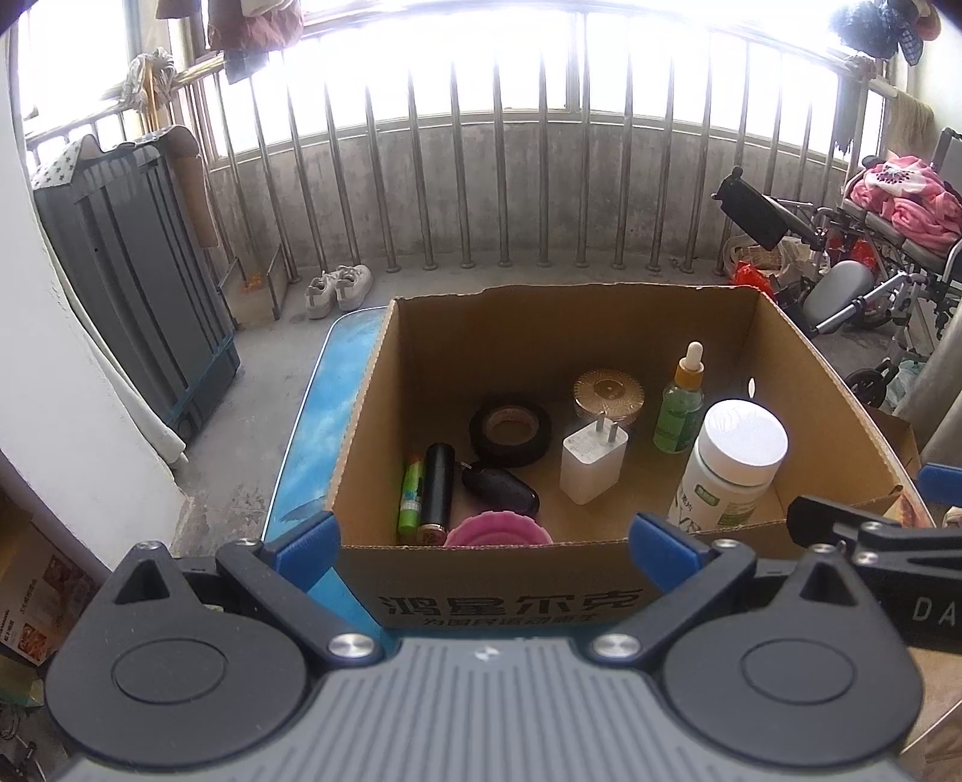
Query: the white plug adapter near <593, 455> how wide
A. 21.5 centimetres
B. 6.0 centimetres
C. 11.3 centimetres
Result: B
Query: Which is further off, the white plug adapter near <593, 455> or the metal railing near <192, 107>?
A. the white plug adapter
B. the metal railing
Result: B
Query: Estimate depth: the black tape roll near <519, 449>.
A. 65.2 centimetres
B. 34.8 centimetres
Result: B
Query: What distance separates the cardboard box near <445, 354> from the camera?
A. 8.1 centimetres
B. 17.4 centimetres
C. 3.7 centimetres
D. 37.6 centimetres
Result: D
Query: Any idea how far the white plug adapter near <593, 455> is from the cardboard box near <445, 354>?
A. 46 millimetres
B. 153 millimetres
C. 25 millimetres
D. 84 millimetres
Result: B
